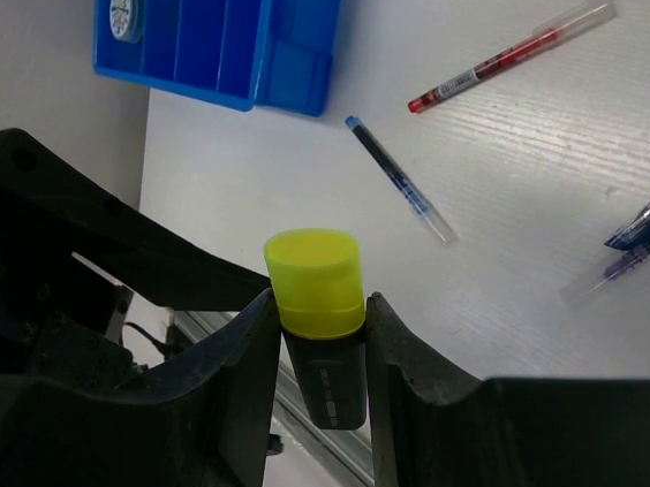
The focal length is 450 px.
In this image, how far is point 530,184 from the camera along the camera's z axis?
0.293 meters

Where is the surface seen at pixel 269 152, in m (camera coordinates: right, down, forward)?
(-0.059, -0.096, 0.480)

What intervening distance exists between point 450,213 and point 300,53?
0.180 m

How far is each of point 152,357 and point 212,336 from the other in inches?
27.18

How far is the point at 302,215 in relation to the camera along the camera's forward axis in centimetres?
45.3

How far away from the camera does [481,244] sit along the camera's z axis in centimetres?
32.2

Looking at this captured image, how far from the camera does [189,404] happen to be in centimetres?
5.8

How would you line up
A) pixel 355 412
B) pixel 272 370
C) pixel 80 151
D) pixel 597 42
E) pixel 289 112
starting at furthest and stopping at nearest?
pixel 80 151, pixel 289 112, pixel 597 42, pixel 355 412, pixel 272 370

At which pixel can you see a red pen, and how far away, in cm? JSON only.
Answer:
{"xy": [515, 54], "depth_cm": 28.7}

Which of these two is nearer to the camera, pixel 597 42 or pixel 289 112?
pixel 597 42

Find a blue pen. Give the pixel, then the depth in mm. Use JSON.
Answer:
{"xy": [400, 177], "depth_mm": 360}

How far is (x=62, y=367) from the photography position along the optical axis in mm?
173

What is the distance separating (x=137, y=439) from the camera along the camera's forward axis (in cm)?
4.7

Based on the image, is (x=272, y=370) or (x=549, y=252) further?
(x=549, y=252)

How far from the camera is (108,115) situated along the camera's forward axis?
2.221ft

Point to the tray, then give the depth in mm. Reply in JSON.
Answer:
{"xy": [302, 74], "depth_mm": 382}

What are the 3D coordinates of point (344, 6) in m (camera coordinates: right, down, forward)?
(0.017, -0.205, 0.388)

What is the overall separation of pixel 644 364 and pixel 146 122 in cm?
70.6

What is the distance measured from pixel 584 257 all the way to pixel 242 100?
273 mm

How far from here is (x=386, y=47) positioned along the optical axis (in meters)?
0.362
